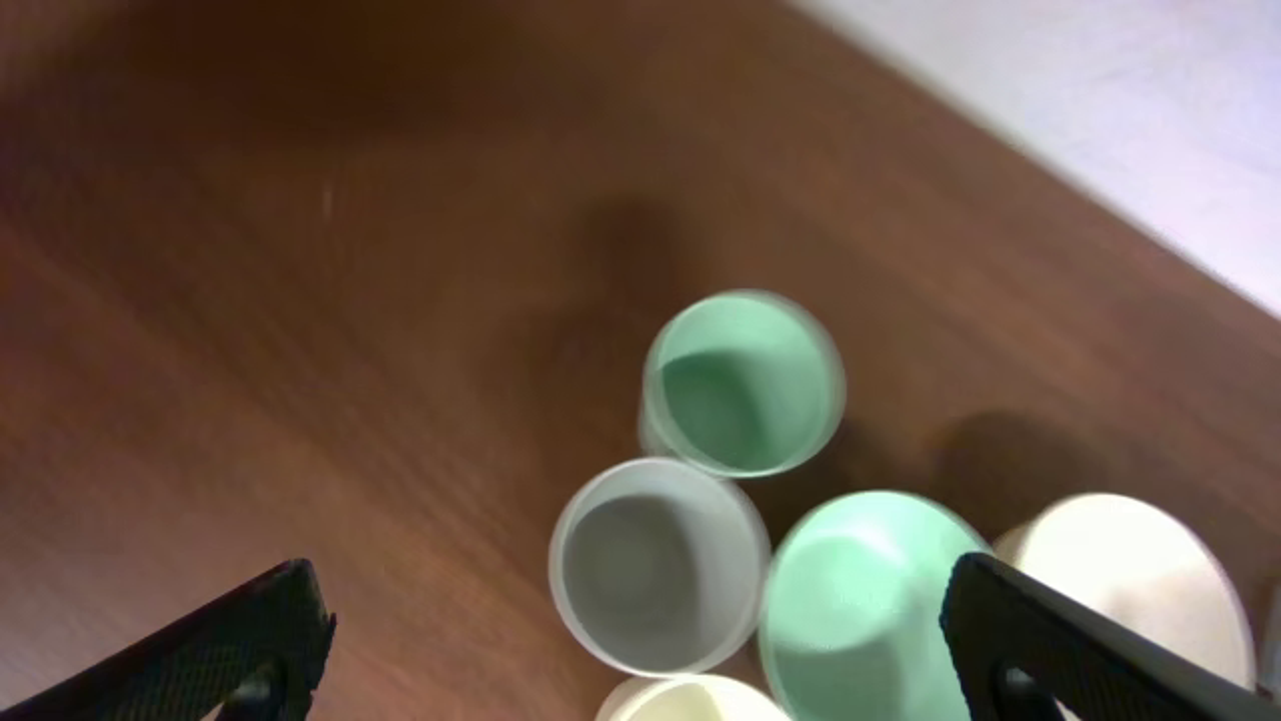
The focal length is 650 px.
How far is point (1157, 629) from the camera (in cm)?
33.1
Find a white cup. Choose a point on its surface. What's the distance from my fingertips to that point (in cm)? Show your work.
Where the fingertips would meet: at (636, 592), depth ≈ 9.5 cm
White cup: at (661, 541), depth ≈ 31.7 cm
Forward = object depth − fingertip depth = 31.7 − 9.5 = 22.2 cm
Right of the fingertips ≈ 1.0 cm
Down from the fingertips ≈ 5.4 cm
Distance = √(forward² + right² + down²) = √(22.2² + 1.0² + 5.4²) = 22.9 cm
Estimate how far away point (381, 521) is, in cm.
29.8
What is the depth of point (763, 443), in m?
0.308
